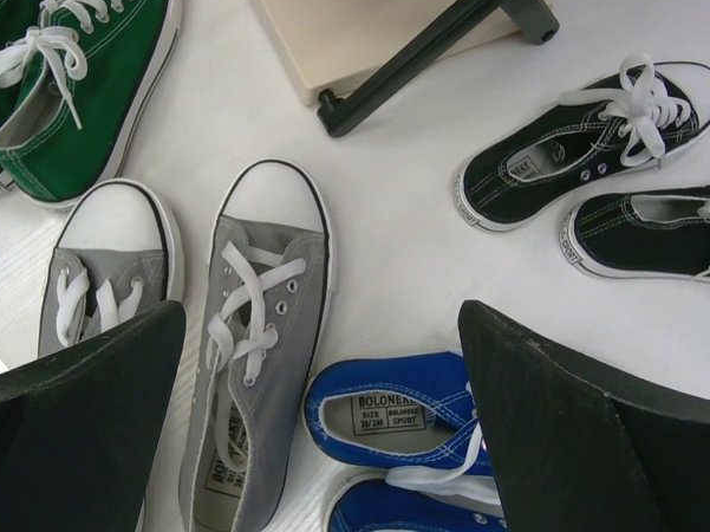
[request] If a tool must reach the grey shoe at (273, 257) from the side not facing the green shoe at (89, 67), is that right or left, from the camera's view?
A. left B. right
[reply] B
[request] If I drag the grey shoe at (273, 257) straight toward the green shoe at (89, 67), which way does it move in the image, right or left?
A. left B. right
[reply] A
